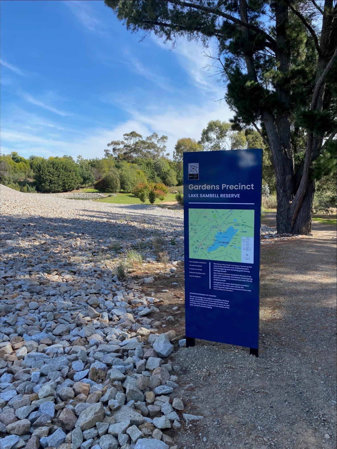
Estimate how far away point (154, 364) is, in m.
2.631
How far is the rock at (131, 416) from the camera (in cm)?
199.8
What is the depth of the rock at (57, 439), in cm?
185.3
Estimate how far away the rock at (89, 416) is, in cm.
195.8
